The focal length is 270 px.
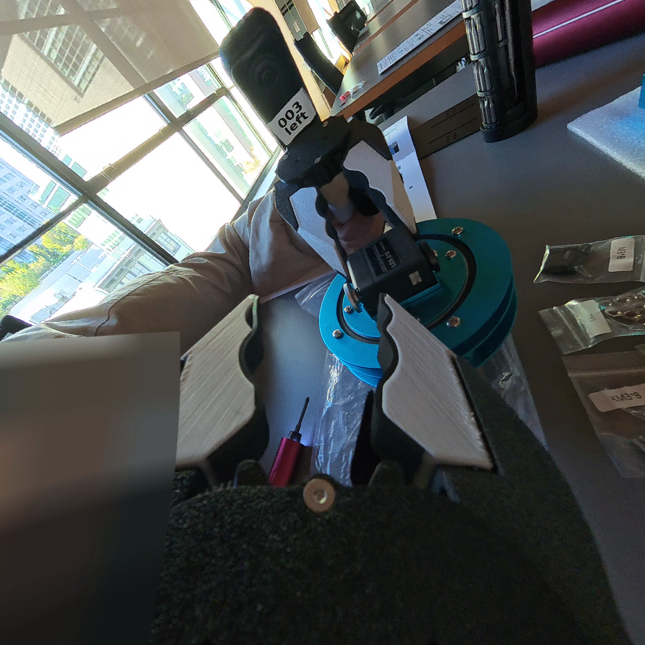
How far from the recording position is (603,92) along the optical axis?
0.911 feet

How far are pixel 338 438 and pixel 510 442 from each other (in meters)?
0.166

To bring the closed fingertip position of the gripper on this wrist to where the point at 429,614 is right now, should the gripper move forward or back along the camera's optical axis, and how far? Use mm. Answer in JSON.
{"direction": "back", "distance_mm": 114}

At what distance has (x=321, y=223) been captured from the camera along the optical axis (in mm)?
200

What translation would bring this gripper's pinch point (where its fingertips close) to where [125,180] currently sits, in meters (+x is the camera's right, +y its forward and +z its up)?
(-1.409, 1.785, 1.001)

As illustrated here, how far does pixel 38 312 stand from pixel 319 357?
205.2 cm

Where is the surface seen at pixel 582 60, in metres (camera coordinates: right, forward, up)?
(0.317, 0.329, 0.319)

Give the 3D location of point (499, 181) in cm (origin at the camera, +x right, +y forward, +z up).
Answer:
(18.8, 28.7, 15.0)

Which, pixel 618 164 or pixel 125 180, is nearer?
pixel 618 164

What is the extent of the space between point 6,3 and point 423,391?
2.735m

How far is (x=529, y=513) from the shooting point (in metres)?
0.052

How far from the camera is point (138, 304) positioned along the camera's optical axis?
1.081 ft

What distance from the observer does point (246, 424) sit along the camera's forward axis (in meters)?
0.069

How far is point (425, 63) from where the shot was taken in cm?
83.1

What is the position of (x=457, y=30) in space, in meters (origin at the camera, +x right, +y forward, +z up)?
(0.375, 0.750, 0.809)

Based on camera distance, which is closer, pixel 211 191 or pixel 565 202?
pixel 565 202

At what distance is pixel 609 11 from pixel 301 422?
1.769 feet

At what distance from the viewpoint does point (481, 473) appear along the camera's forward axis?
5.9 centimetres

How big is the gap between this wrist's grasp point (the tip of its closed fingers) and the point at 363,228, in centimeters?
13.4

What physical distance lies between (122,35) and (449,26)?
7.941 ft

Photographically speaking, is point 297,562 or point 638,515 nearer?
point 297,562

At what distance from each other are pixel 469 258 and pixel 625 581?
0.496 feet

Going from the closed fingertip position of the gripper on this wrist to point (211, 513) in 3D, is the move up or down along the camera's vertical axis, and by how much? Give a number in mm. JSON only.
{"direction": "down", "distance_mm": 50}

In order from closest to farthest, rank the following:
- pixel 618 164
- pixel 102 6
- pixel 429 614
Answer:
pixel 429 614 → pixel 618 164 → pixel 102 6

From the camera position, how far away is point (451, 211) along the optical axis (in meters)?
0.303

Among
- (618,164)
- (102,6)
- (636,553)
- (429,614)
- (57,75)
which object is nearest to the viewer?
(429,614)

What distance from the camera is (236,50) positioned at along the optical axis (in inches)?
6.87
